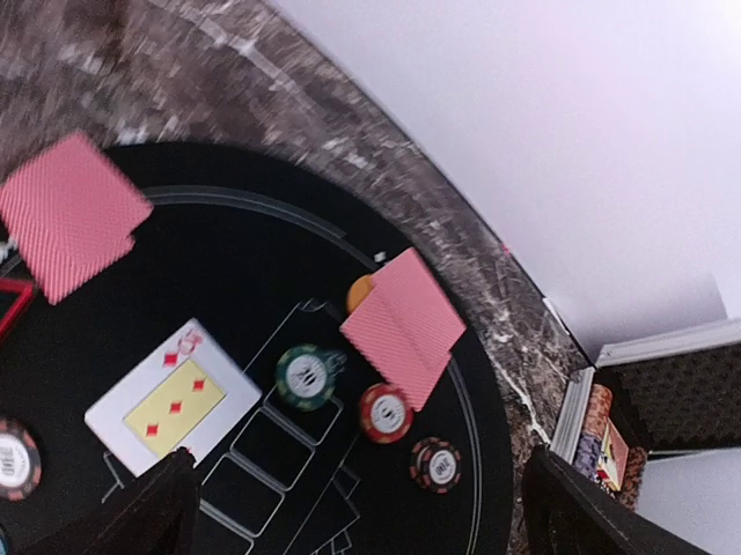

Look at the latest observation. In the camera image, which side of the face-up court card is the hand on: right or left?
Right
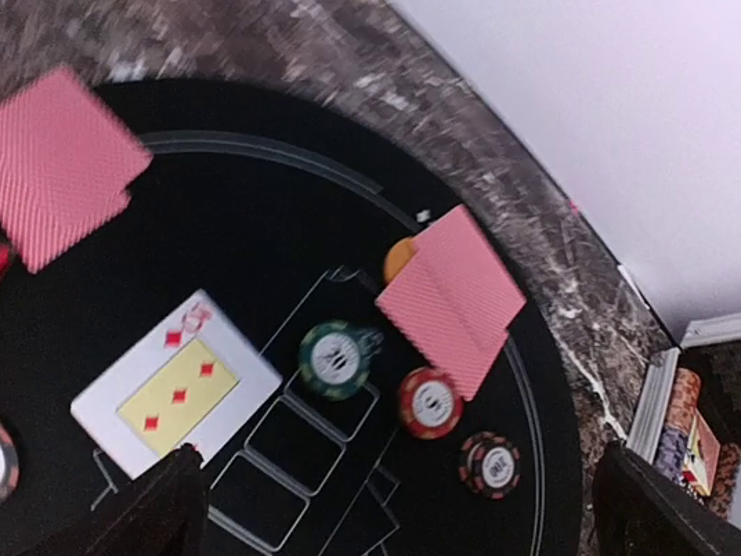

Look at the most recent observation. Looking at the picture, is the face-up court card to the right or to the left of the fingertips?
Left
